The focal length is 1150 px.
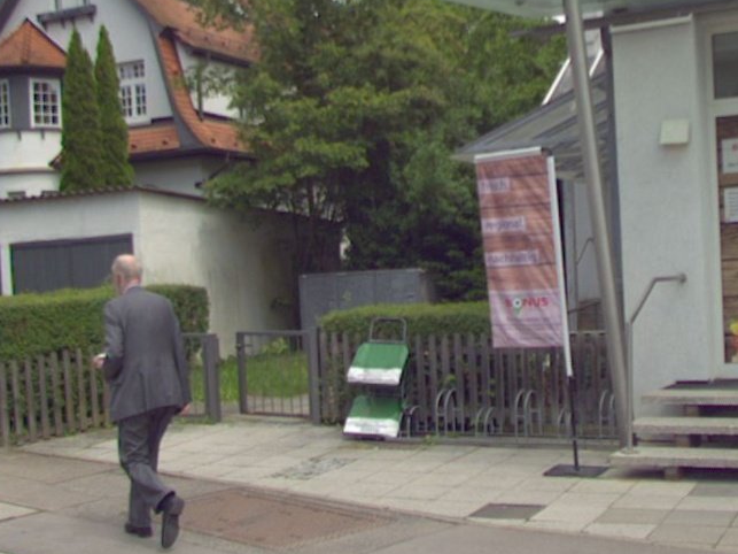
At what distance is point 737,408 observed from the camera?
9.15 meters

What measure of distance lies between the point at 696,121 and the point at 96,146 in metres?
17.3

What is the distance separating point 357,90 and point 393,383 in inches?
341

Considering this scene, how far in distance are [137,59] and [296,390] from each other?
16062 millimetres

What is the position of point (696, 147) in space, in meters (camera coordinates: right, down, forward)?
(2.63, -1.01, 9.12)

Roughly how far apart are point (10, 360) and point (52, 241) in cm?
673

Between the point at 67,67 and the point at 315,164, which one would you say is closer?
the point at 315,164

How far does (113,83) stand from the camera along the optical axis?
973 inches

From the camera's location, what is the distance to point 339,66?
60.0ft

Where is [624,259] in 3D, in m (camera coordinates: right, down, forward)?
(2.07, -0.14, 9.18)

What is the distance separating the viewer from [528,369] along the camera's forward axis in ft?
32.6

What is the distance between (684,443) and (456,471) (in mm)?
1649

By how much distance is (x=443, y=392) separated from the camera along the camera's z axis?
1032 cm

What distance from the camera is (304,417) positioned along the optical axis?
1113 centimetres

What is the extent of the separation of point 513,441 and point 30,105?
21.4 meters

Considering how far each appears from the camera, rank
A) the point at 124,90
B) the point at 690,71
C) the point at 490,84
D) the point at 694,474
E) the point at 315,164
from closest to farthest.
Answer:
the point at 694,474, the point at 690,71, the point at 315,164, the point at 490,84, the point at 124,90

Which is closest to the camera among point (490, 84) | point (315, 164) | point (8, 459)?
point (8, 459)

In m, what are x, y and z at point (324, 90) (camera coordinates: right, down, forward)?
(-0.68, -2.86, 18.19)

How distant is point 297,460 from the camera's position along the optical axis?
933 cm

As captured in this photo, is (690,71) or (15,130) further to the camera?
(15,130)

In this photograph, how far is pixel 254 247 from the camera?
63.0 feet

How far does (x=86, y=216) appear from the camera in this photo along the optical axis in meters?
17.1

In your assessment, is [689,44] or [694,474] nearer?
[694,474]
